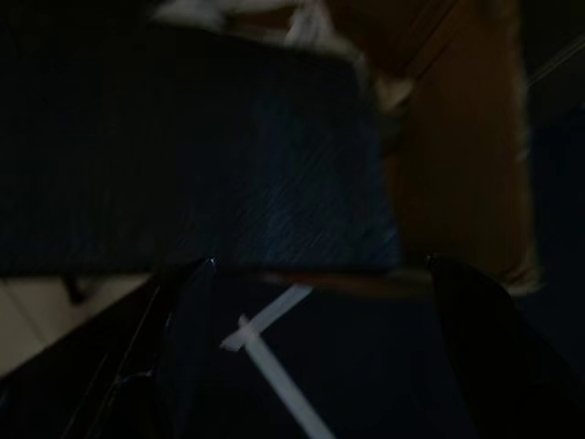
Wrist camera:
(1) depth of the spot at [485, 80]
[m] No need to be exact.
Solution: 0.32
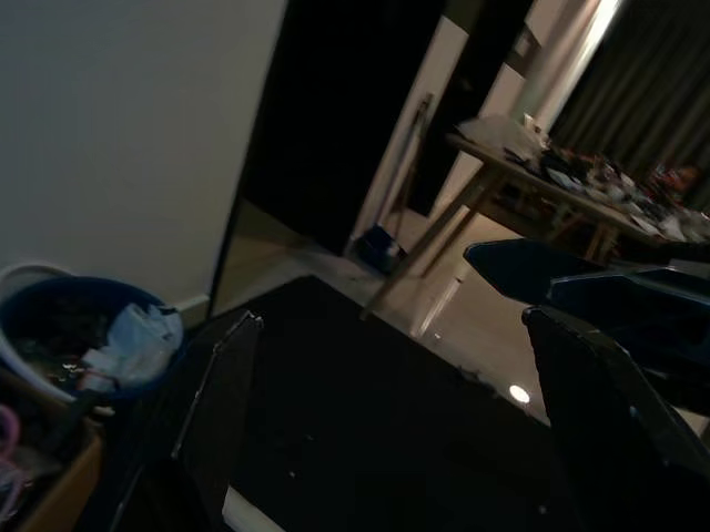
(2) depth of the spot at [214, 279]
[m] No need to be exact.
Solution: 1.20
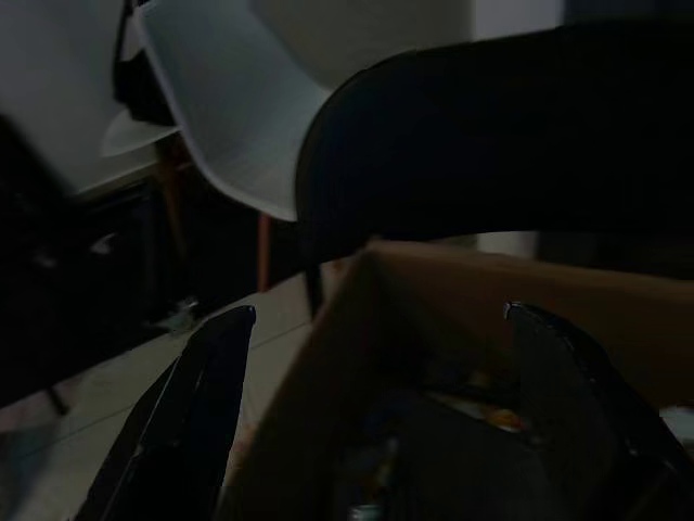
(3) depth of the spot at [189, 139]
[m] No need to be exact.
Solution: 0.96
